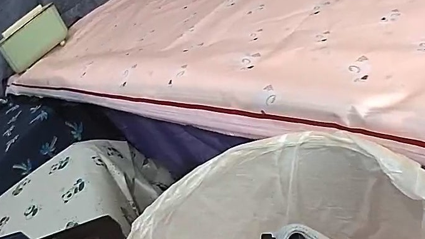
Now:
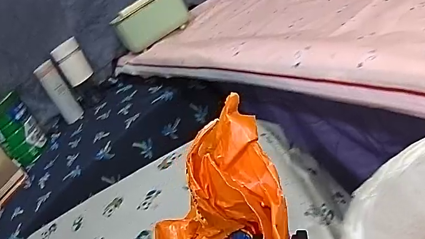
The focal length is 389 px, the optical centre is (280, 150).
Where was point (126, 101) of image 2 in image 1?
[11, 121]
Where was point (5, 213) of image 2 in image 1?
out of view
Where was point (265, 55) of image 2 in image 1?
[103, 75]
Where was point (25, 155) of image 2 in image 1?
out of view
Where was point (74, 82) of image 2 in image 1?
out of view
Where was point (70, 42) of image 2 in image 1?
out of view
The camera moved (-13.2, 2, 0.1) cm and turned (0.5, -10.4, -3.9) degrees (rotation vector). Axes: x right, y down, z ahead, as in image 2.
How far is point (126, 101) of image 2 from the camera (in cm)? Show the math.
In image 1: (11, 121)
Lens distortion: too large to triangulate
Estimated depth ≈ 93.6 cm
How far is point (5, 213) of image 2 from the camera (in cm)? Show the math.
In image 1: out of view, so can't triangulate
Estimated depth ≈ 72.4 cm
